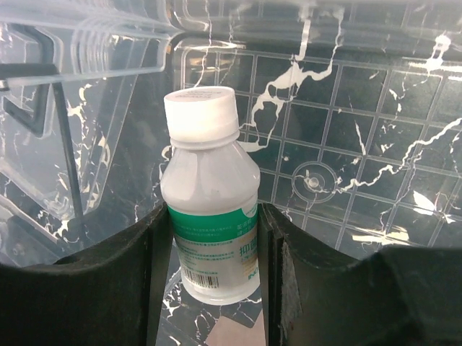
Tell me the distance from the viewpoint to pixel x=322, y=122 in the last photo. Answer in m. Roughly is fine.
0.15
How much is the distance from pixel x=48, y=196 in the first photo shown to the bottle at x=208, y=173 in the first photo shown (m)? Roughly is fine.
0.24
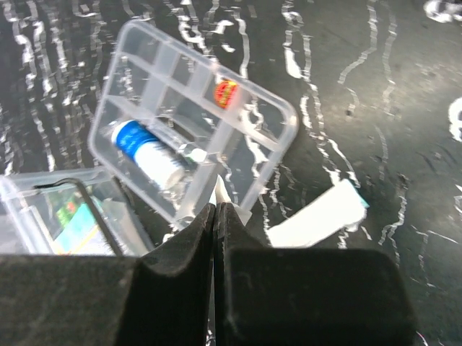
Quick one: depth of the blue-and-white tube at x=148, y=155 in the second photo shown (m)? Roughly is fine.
0.28
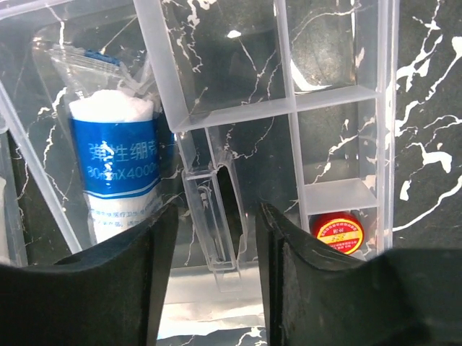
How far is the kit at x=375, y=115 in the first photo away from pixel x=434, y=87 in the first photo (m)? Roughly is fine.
0.03
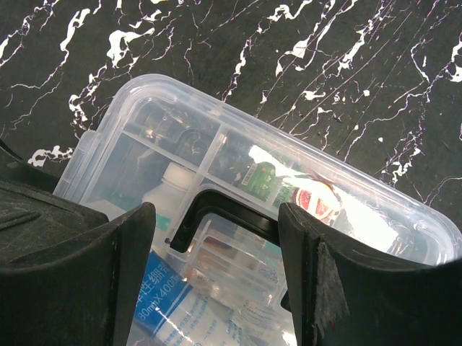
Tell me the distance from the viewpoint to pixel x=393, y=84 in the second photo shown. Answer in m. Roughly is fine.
0.20
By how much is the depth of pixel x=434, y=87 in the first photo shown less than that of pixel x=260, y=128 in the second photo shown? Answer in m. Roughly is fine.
0.13
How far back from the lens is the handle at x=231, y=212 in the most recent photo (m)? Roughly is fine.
0.16
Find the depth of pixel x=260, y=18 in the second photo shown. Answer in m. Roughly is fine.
0.24
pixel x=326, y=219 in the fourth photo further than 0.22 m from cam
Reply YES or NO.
NO
